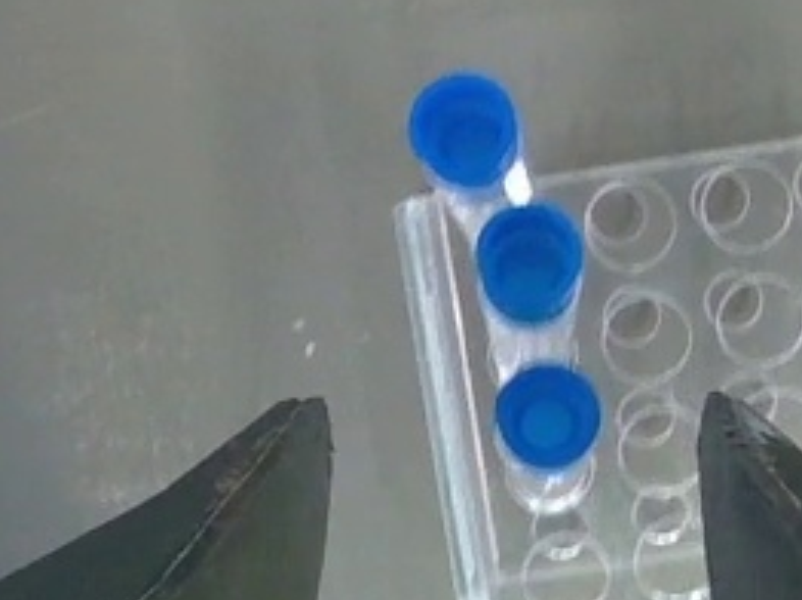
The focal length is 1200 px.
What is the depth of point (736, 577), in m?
0.125
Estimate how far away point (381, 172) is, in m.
0.227
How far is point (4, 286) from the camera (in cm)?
23.1
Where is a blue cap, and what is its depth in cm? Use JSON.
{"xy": [463, 123], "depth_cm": 14.1}
